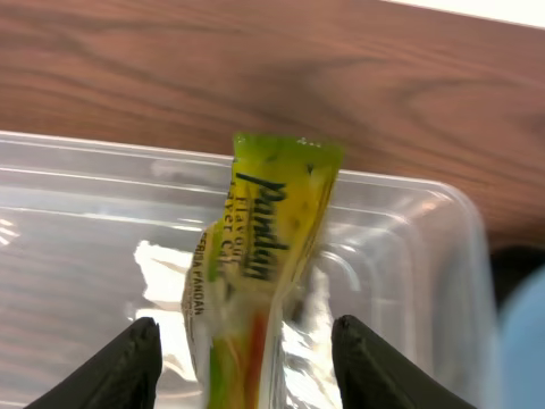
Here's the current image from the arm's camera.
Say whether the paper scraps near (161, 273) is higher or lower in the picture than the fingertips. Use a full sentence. In the picture, the paper scraps near (161, 273) appears higher than the fingertips.
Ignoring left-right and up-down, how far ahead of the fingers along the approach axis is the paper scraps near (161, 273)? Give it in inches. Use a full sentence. Ignoring sideways offset, the paper scraps near (161, 273) are ahead of the fingertips along the tool axis by 4.8 inches.
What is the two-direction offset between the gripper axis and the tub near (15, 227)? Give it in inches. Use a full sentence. To center the tub near (15, 227) on the tool axis, the gripper moves 6.0 inches left and 1.9 inches down.
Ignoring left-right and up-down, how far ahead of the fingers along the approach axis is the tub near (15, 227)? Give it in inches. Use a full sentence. Ignoring sideways offset, the tub near (15, 227) is ahead of the fingertips along the tool axis by 5.6 inches.
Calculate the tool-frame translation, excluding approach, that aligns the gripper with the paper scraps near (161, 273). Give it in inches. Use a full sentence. To line the gripper up with the paper scraps near (161, 273) in its own frame, it should move 2.0 inches left and 2.8 inches down.
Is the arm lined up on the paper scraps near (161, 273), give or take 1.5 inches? No.
